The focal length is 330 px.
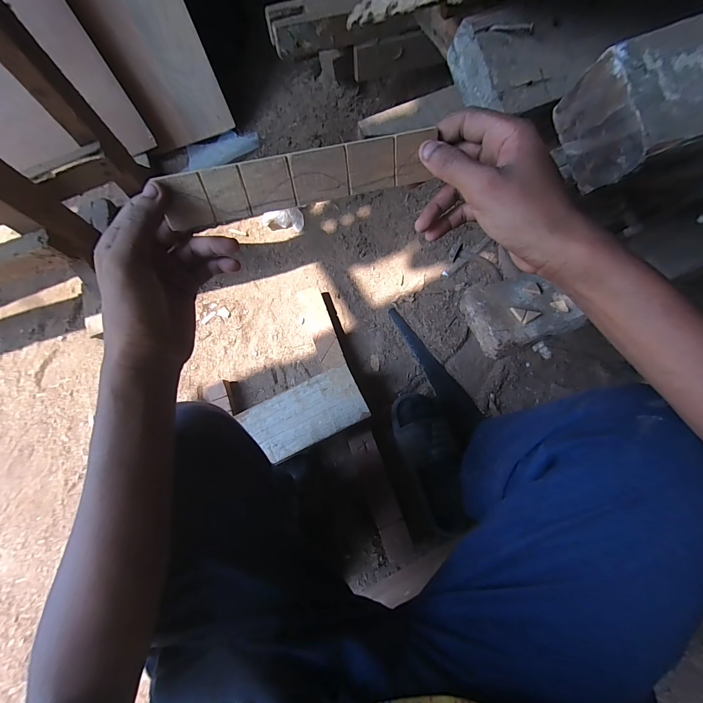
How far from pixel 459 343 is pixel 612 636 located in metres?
0.52

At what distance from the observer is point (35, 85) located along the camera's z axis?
520mm

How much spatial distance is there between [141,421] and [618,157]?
1.480ft

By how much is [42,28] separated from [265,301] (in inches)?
27.55

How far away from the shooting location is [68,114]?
56.7 centimetres

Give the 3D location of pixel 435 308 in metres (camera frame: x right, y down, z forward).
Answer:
(0.191, -0.098, 0.740)

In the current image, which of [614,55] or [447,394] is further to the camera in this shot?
[447,394]

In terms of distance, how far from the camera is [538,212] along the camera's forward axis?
193mm

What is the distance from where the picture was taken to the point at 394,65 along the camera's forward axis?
31.86 inches

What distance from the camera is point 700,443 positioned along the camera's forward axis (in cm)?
20.0

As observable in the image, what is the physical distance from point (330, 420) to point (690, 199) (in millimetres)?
583

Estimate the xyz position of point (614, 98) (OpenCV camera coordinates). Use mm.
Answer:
(226, -218, 281)

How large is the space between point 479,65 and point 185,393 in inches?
29.34

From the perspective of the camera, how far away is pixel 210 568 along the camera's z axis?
291 millimetres

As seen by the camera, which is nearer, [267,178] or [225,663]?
[267,178]

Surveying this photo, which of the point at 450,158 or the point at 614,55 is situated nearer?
the point at 450,158

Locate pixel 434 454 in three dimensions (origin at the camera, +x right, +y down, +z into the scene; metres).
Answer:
(0.147, 0.181, 0.574)

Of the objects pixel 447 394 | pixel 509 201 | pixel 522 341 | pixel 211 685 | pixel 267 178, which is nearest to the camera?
pixel 509 201

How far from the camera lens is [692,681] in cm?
54.9

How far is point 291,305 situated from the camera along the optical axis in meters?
0.77

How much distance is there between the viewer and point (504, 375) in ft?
2.27

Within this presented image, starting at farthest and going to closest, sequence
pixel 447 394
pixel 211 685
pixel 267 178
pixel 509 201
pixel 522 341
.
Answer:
pixel 447 394, pixel 522 341, pixel 211 685, pixel 267 178, pixel 509 201

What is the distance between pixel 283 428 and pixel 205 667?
348mm
